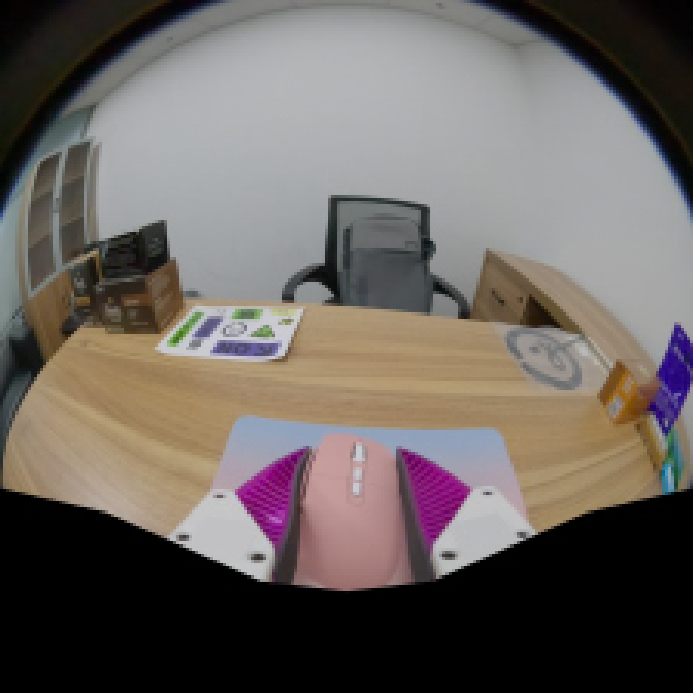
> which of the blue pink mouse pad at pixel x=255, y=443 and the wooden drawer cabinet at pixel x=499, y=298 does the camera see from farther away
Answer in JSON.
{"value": "wooden drawer cabinet"}
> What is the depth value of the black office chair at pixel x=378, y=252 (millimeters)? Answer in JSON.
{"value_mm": 942}
